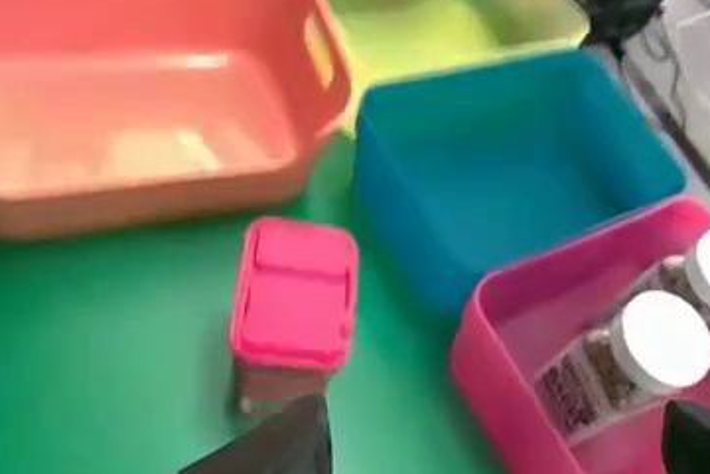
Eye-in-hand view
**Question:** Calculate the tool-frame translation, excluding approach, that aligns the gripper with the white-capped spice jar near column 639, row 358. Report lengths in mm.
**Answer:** 70 mm to the right and 58 mm down.

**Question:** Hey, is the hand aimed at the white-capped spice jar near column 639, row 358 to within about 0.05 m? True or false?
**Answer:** False.

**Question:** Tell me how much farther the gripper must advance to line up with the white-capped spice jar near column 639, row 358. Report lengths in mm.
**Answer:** 152 mm.

